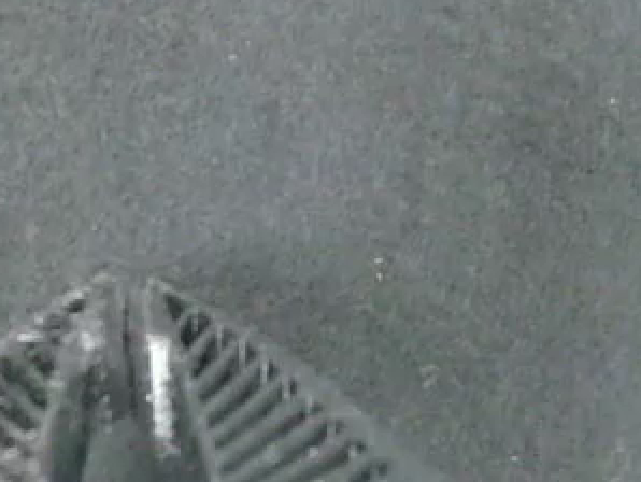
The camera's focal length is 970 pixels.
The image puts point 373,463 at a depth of 0.101 meters.
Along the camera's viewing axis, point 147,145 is 0.158 meters out.
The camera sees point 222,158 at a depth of 0.165 meters.
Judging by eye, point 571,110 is 0.201 meters from the camera.
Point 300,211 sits 0.171 meters from the camera.
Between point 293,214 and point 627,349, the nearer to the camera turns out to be point 293,214.
